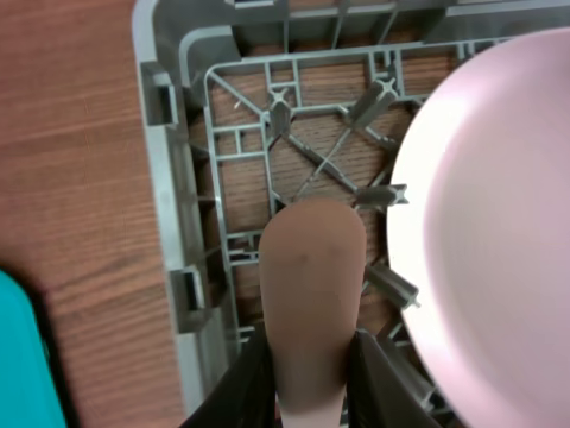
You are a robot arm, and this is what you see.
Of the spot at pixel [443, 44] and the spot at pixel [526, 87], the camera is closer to the spot at pixel [526, 87].
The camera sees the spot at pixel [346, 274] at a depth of 7.8 cm.
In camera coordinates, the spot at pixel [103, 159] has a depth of 28.0 cm.
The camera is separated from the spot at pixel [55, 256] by 28.1 cm.
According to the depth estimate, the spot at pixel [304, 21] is 22.2 cm from the camera.
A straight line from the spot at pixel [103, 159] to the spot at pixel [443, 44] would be 25.1 cm long.
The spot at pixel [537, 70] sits 20.4 cm from the camera.
